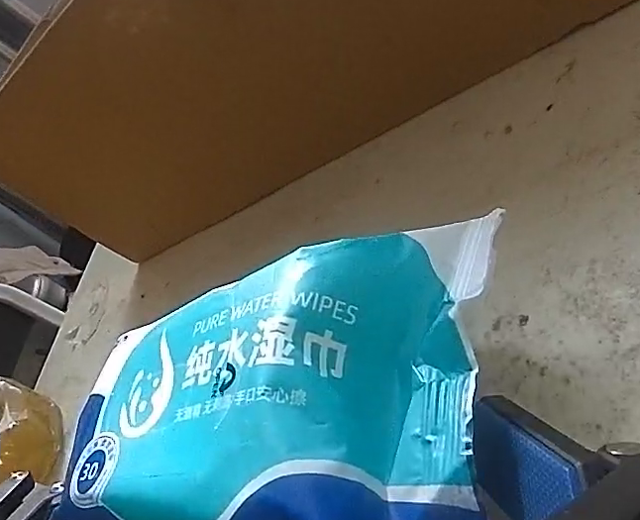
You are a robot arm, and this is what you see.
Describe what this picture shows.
A close view of a teal, white and blue pack of wipes with Chinese and English writing, in front of a worn beige surface, with a large brown cardboard panel above it and part of a blue-padded gripper at the lower right.
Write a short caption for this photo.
A teal and blue pack of Pure Water Wipes sits between gripper jaws near a brown cardboard surface.
the spot at x=523, y=162 or the wipes pack near x=287, y=413 nearer to camera
the wipes pack near x=287, y=413
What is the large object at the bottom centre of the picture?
A pack of wet wipes
what's the real distance the spot at x=163, y=191 to the wipes pack near x=287, y=413
In cm, please.
approximately 21.9 cm
Work out how far the spot at x=523, y=162 is from the spot at x=146, y=224. In cm, please.
approximately 19.1 cm
